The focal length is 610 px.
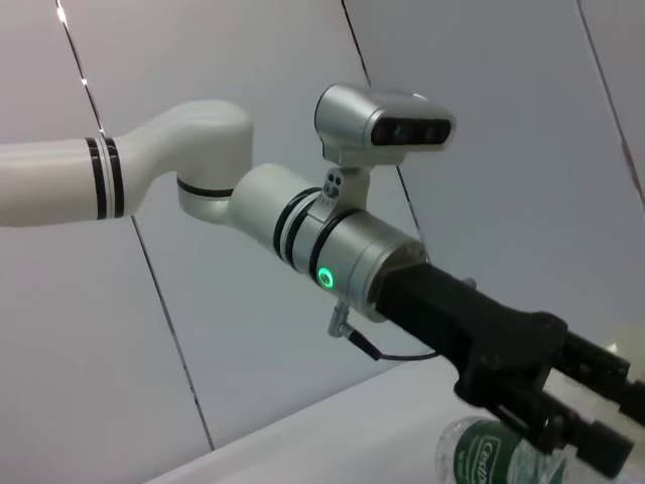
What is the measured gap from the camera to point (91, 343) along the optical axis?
2.579ft

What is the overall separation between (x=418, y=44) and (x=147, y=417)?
61.1cm

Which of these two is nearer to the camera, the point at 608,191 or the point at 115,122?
the point at 608,191

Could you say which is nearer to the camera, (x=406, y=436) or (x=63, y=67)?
(x=406, y=436)

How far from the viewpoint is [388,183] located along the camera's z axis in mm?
956

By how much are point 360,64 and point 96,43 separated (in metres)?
0.385

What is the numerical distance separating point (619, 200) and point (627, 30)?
164 mm

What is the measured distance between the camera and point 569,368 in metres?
0.370

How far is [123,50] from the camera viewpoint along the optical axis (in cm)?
83.6

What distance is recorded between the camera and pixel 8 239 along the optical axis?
0.763 meters

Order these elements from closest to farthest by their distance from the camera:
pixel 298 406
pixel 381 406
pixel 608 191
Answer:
pixel 608 191, pixel 381 406, pixel 298 406

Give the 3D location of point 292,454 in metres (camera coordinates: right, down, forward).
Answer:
(-0.042, 0.238, 0.692)

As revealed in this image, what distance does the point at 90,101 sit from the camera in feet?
2.671

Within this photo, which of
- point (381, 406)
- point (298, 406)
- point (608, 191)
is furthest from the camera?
point (298, 406)

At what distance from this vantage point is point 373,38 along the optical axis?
916 millimetres

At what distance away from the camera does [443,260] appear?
3.061 feet

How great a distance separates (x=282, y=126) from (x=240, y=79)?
9.0 centimetres

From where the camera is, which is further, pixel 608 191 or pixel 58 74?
pixel 58 74

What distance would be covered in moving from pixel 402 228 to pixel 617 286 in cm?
36.3

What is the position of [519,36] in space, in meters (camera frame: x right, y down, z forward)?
(0.207, -0.225, 0.671)

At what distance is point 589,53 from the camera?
601mm

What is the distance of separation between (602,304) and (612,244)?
0.076m

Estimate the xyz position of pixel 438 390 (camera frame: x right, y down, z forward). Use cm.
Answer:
(13.2, 17.8, 74.0)
